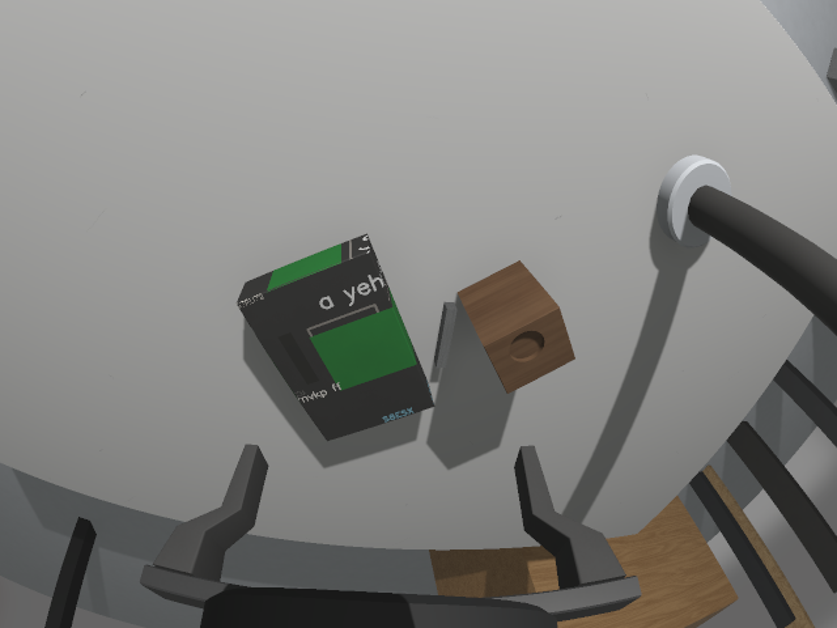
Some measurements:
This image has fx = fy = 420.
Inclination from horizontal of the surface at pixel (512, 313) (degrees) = 90
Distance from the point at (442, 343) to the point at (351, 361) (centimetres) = 8.4
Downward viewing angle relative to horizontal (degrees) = 57
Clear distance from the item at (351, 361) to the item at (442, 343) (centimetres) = 1.3
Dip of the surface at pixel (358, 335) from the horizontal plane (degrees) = 0
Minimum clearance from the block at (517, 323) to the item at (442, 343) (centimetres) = 0.6
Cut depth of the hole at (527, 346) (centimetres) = 0.4
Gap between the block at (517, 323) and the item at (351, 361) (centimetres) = 5.2
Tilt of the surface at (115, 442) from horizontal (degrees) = 0
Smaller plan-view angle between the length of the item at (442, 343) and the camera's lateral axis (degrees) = 83
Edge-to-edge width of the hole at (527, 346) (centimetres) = 2.8
